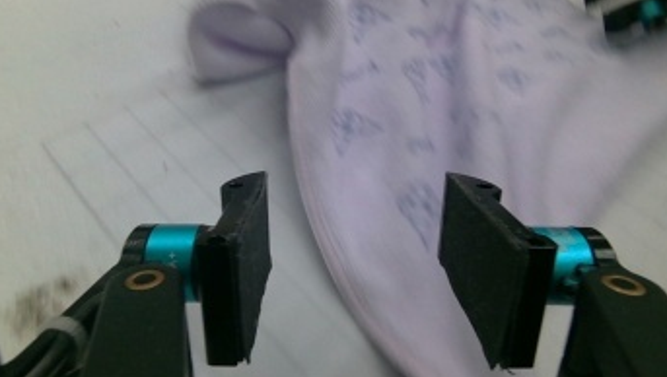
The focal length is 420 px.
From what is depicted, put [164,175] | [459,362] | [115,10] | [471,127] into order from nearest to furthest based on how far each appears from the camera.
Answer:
[459,362] < [164,175] < [471,127] < [115,10]

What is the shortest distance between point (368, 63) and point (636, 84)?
0.200 meters

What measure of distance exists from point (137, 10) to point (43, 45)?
59 millimetres

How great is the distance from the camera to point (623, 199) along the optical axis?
0.219 meters

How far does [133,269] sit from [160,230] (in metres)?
0.012

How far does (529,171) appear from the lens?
0.218m

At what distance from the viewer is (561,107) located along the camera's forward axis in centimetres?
26.0

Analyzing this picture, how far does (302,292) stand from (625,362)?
11.3 cm

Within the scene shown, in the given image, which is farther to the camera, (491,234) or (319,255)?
(319,255)

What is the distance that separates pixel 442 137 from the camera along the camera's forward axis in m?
0.218

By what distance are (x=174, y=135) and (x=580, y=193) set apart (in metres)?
0.201

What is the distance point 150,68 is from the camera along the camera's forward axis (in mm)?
220

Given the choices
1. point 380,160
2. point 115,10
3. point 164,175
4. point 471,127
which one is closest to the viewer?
point 164,175

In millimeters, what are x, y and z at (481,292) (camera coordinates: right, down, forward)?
(29, 21, 86)

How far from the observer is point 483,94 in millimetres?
238

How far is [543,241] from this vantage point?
7.4 centimetres

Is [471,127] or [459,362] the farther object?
[471,127]

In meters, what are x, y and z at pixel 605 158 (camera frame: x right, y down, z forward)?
(0.150, -0.017, 0.238)

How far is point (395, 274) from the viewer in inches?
6.51

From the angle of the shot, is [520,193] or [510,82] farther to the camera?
[510,82]

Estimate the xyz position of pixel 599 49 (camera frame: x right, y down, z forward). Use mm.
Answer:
(199, -104, 323)

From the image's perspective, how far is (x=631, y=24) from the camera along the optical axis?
1.049ft
